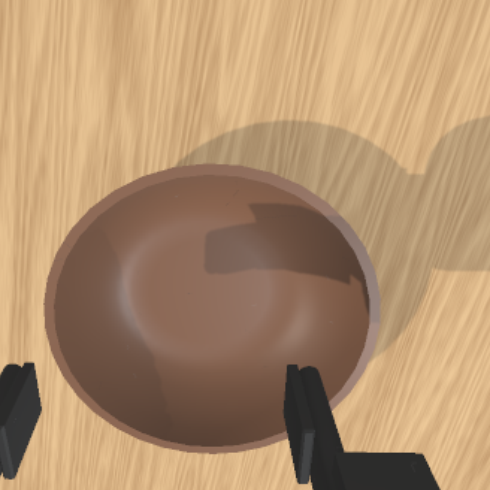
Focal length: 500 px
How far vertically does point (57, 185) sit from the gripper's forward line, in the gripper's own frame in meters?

0.032m up

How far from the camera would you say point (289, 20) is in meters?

0.138m

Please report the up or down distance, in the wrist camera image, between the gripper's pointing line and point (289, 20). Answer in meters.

0.080m up

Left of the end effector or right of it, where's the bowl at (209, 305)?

Right

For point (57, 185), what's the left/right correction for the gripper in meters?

0.036m left

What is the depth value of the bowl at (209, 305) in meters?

0.167m

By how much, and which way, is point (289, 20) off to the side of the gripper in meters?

0.033m right

